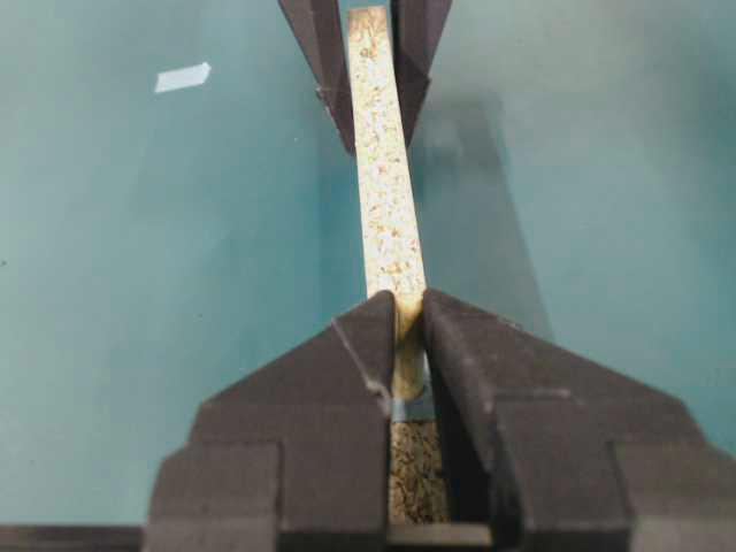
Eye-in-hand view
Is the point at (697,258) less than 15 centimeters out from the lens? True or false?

False

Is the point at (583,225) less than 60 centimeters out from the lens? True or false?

True

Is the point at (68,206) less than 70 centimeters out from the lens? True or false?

True

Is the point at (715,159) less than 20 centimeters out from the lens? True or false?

False

